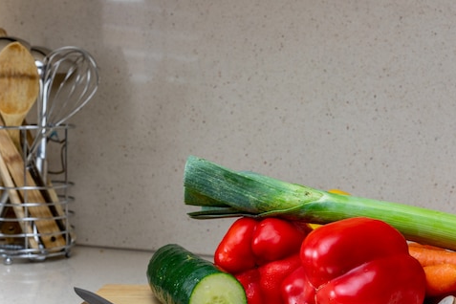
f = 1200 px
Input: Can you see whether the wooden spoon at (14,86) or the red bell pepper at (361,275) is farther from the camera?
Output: wooden spoon
